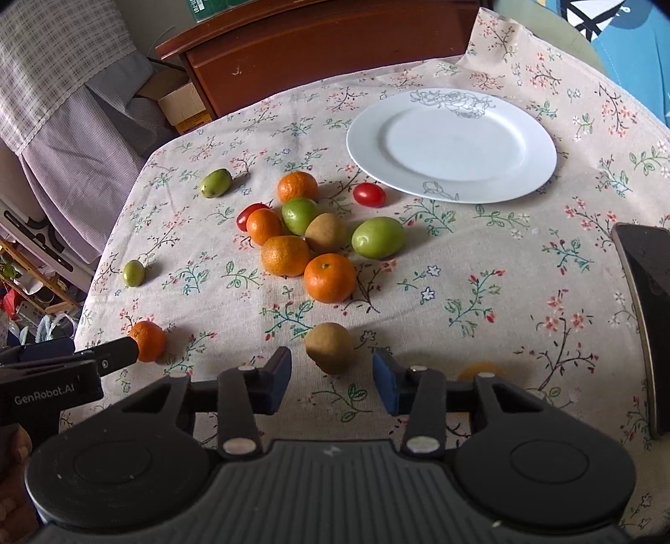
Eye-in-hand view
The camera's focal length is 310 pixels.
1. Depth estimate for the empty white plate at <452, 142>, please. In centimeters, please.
Around 26.0 centimeters.
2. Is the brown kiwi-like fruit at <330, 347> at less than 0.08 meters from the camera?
No
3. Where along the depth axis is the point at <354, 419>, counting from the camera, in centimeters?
15.6 centimeters from the camera.
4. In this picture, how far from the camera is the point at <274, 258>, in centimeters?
Approximately 20.5 centimeters.
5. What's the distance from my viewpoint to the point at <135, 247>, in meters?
Somewhere near 0.303 meters.
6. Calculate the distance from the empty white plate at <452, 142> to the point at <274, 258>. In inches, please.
My estimate is 7.9 inches.
